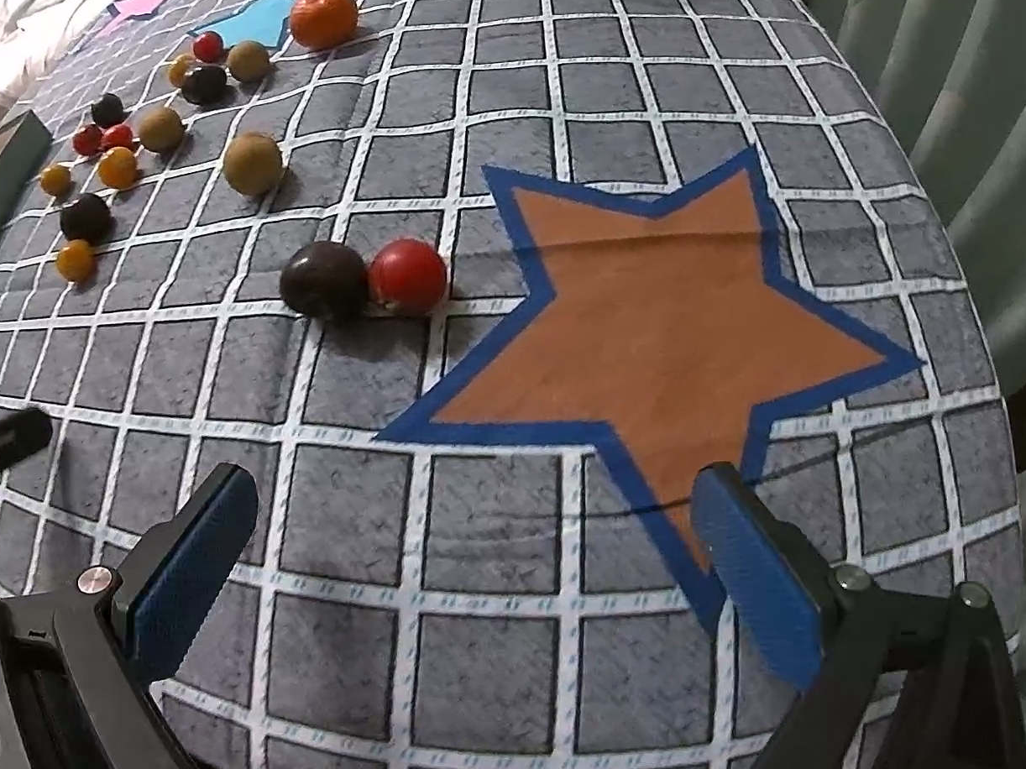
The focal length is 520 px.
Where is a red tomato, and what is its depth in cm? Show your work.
Location: (407, 276)
Edges: (369, 277), (447, 277)
Size in pixels = 447 - 369 = 78 px
Actual size ≈ 2.3 cm
Distance from the camera = focal length · actual size / size in pixels = 520 · 2.3 / 78 = 15.3 cm
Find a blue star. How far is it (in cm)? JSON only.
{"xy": [263, 23], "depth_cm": 29.6}
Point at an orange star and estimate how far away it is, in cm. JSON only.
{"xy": [659, 341], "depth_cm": 14.1}
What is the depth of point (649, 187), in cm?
16.8
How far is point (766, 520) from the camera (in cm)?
7.9
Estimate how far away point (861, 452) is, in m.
0.111
